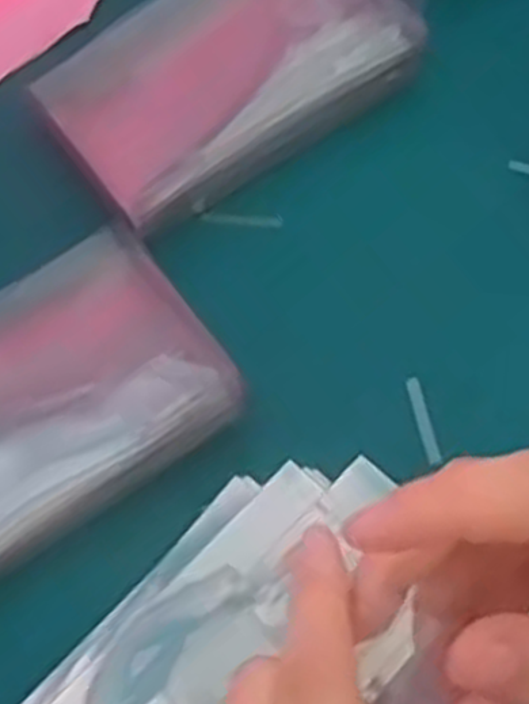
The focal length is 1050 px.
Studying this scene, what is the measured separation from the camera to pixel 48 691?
1.358 ft

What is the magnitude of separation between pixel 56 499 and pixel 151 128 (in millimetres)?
191

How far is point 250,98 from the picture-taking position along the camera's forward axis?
1.713 feet

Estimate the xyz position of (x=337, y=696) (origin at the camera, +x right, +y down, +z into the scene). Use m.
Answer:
(0.016, 0.074, 0.235)

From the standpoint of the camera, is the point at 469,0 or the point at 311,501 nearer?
the point at 311,501

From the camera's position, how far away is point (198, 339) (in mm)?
441

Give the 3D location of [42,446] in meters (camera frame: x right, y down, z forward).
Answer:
(-0.091, 0.038, 0.441)

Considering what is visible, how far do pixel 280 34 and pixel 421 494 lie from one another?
36.1 cm

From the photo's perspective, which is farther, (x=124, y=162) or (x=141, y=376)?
(x=124, y=162)

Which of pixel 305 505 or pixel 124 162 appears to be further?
pixel 124 162

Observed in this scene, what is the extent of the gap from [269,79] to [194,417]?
187 mm

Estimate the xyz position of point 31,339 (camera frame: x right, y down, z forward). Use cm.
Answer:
(-10.0, -0.6, 45.5)

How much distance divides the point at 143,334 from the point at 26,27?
0.22 meters

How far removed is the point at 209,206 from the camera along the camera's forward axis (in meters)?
0.51

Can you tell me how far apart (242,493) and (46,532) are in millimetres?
82

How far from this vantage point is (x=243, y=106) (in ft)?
1.71

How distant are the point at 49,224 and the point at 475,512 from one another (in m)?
0.35

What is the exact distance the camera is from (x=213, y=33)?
0.54 m

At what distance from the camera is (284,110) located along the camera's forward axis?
0.51 meters

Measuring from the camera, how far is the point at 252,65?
0.53 m

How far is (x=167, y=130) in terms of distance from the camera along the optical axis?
20.47 inches
